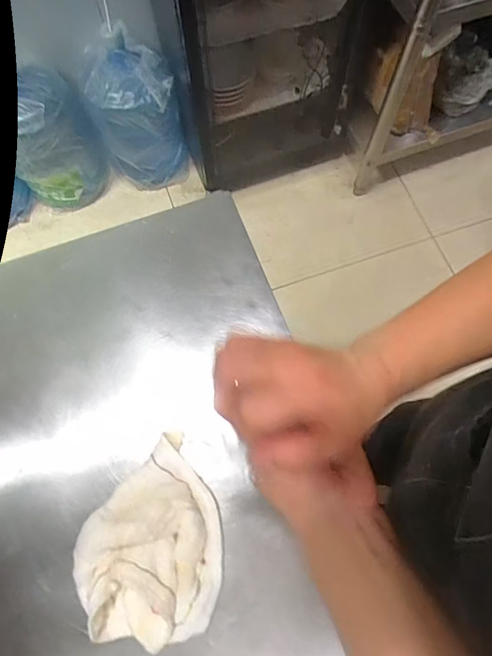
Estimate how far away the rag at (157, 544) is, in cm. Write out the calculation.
Edges: (162, 435), (161, 650)
Physical size ≈ 21.9 cm
Apparent size = sqrt((162 - 161)^2 + (650 - 435)^2) = 215 px
Focal length ≈ 430 px
Depth = focal length * physical size / apparent size = 430 * 21.9 / 215 = 43.8 cm
